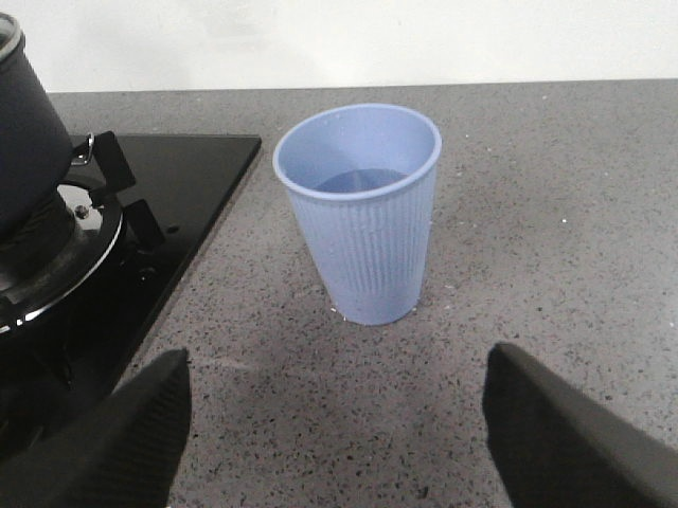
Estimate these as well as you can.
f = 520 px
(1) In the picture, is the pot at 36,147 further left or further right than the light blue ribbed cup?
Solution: left
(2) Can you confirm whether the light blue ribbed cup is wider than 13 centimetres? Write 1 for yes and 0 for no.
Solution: 0
